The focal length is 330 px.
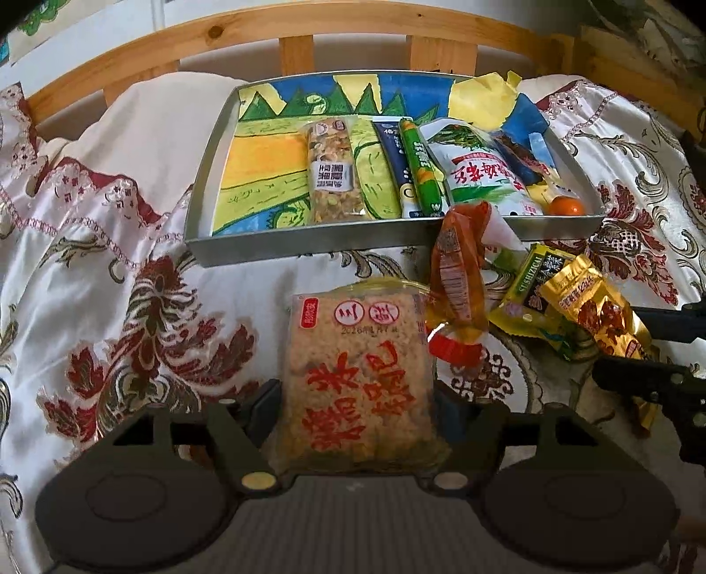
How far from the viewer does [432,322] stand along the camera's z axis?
7.75 inches

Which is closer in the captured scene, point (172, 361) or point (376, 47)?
point (172, 361)

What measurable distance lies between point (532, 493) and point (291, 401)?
118 mm

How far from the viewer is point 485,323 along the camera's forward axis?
0.18 meters

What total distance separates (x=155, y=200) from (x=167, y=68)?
0.21m

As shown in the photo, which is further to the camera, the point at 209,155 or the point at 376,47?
the point at 376,47

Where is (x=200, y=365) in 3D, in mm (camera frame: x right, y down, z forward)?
(-91, 35, 175)

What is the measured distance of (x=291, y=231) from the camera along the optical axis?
0.694ft

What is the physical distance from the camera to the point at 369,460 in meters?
0.13

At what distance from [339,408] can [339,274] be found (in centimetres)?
10.5

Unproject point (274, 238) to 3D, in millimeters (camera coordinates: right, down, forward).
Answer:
(-55, -46, 215)

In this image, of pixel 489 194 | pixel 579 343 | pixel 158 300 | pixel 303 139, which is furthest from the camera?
pixel 303 139

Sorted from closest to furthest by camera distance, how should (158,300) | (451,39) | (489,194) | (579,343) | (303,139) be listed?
(579,343), (158,300), (489,194), (303,139), (451,39)

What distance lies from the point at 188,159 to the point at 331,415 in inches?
12.49

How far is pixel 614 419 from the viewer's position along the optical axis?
0.406ft

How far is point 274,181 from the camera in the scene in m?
0.28

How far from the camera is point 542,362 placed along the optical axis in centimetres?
16.6

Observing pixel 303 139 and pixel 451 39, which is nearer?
pixel 303 139

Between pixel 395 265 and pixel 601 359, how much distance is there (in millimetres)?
149

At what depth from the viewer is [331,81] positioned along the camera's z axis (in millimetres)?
326

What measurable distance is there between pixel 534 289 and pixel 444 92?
29.8 cm

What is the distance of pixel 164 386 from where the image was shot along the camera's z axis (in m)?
0.17

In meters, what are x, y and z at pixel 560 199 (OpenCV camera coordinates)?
(0.180, -0.094, 0.236)
